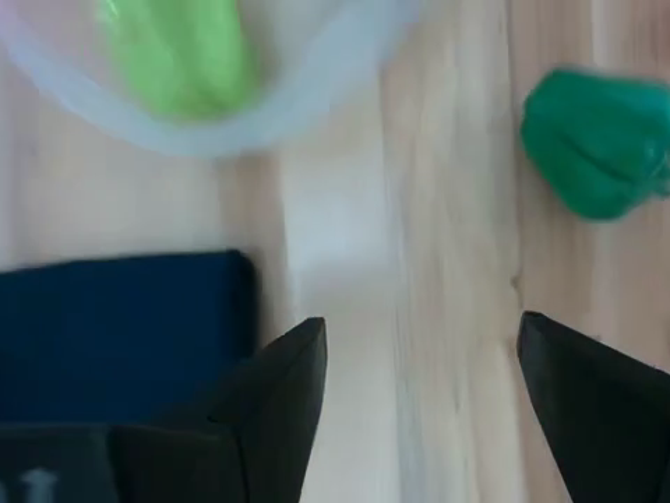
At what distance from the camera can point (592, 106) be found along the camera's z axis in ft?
0.451

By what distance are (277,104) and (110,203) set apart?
86mm

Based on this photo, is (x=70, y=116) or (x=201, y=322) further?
(x=70, y=116)

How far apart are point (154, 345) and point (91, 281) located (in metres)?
0.039

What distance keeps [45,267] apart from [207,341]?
8.2 centimetres

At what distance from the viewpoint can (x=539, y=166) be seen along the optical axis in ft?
0.525

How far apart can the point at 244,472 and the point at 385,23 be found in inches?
6.97

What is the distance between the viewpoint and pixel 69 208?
0.695 ft

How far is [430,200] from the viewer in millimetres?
184

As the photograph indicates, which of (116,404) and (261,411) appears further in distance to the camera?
(116,404)

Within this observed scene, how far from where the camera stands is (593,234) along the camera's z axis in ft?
0.567

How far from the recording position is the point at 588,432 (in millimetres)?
73

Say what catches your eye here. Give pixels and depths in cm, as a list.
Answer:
- green pepper [605, 140]: 13.6 cm
- dark blue folded cloth [95, 336]: 19.4 cm

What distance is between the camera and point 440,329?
185 mm

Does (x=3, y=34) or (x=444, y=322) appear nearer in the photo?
(x=444, y=322)

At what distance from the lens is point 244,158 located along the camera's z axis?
0.646 feet

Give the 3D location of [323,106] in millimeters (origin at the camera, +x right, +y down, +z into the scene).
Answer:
(-4, -60, 190)

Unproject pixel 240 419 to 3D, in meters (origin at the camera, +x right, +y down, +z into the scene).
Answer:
(-0.012, 0.023, 0.062)
